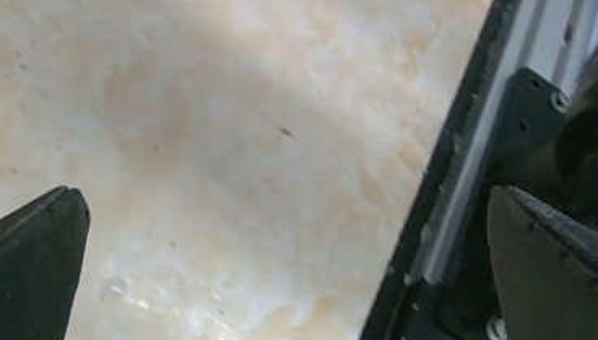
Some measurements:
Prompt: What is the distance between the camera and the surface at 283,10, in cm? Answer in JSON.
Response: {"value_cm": 42.2}

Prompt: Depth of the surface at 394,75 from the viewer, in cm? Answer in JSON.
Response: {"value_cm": 44.1}

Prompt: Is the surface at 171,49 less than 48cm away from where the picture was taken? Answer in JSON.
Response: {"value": true}

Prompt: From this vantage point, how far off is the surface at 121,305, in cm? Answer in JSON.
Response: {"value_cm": 32.3}

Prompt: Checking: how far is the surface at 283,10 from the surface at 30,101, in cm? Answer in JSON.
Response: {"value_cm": 16.1}

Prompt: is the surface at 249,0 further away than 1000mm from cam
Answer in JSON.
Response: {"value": false}

